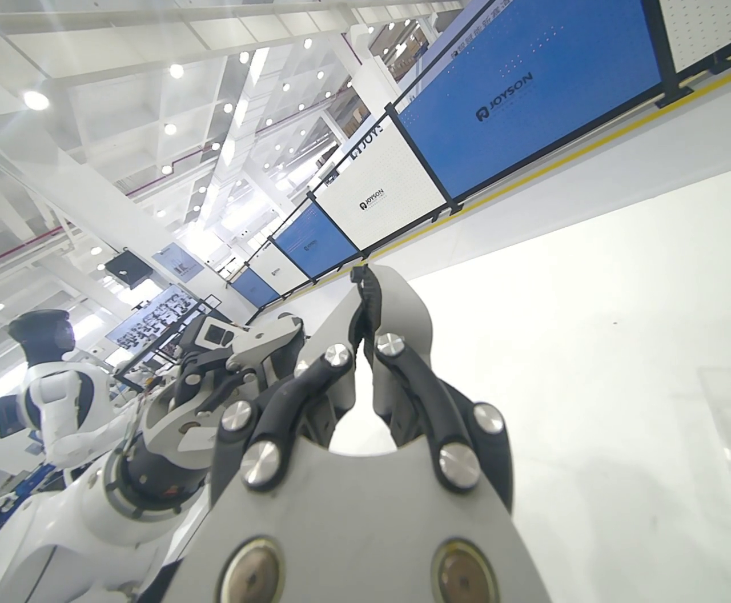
[INFO] viewer distance to the spot at (258, 377): 0.7 feet
[INFO] the spot at (436, 187) observed depth: 7.9 feet
[INFO] nearer of the spot at (72, 101) and the spot at (644, 576): the spot at (644, 576)
[INFO] camera depth of the spot at (577, 155): 5.8 feet
[INFO] the spot at (402, 113) distance from viewpoint: 6.9 feet
